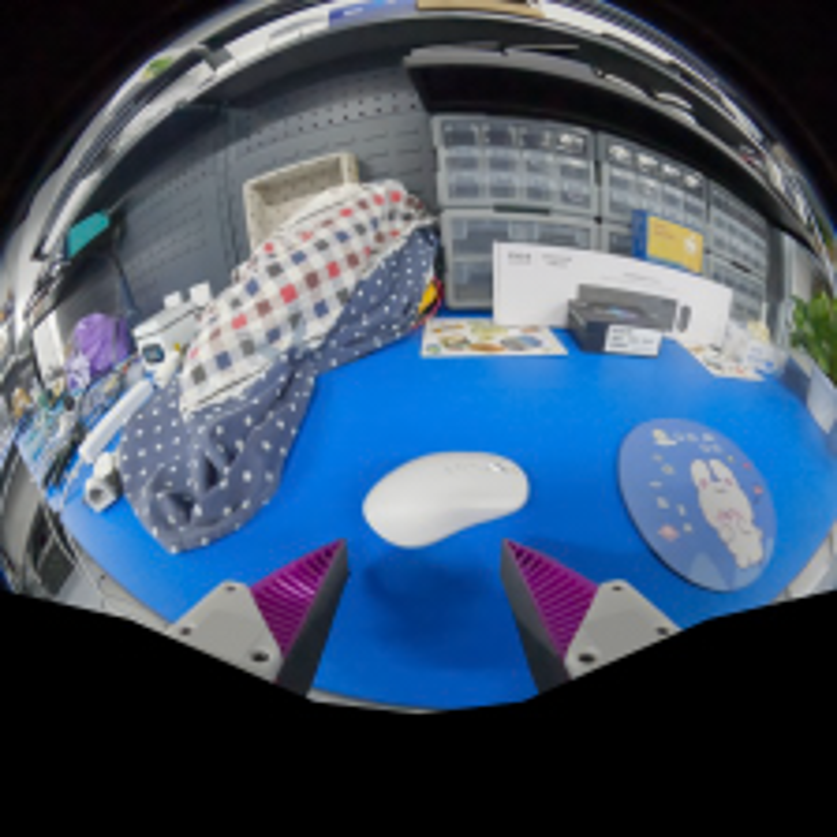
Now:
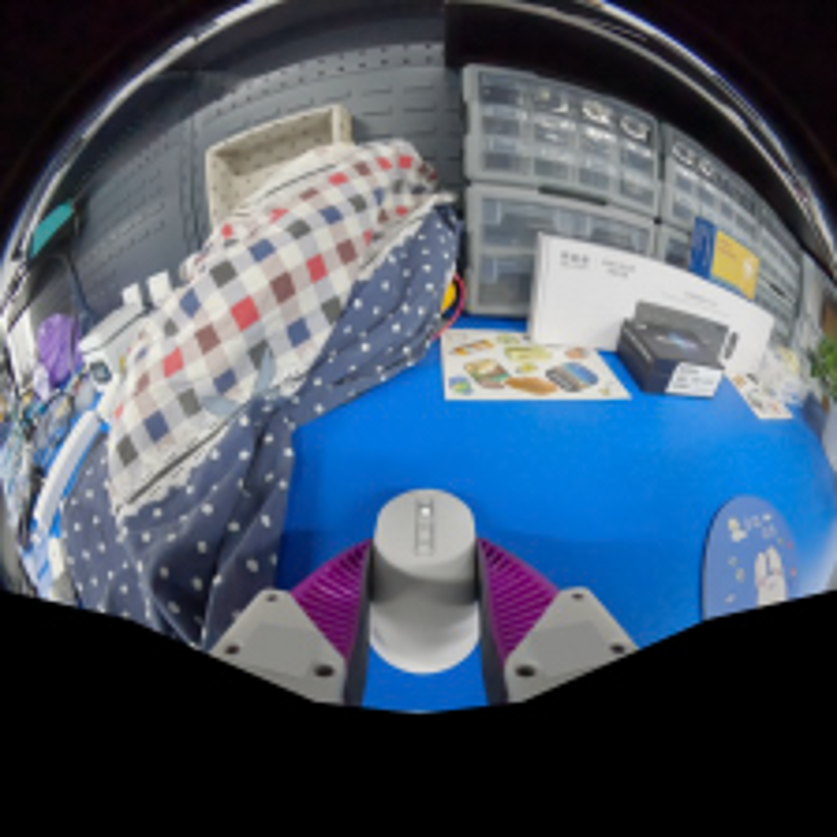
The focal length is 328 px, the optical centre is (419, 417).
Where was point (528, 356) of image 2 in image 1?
[489, 331]
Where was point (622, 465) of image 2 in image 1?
[547, 389]
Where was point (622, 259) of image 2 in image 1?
[559, 252]
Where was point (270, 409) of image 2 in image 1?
[301, 356]
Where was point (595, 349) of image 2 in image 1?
[548, 326]
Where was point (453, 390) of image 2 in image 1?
[428, 351]
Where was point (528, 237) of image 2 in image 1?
[488, 246]
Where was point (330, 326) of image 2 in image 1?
[342, 306]
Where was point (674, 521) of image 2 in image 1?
[591, 423]
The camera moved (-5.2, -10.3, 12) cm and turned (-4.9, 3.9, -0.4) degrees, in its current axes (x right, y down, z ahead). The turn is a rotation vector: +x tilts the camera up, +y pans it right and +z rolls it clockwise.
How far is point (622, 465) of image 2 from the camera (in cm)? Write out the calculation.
Match in image 1: (547, 389)
Lens distortion: too large to triangulate
Depth by eye ~ 24.1 cm
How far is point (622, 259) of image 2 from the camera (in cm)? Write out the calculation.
Match in image 1: (559, 252)
Lens distortion: too large to triangulate
Depth by eye ~ 30.1 cm
